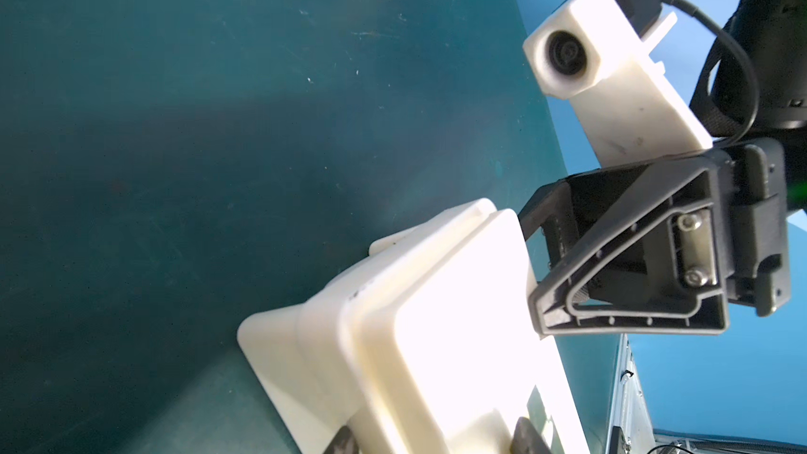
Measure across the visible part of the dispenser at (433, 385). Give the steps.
Physical span ≈ 10.9 cm
Endpoints: (289, 430), (556, 348)
Span in pixels = √((556 - 289)² + (430 - 348)²) = 279 px
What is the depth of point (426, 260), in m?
0.095
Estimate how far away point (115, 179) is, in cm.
9.7
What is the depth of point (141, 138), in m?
0.103
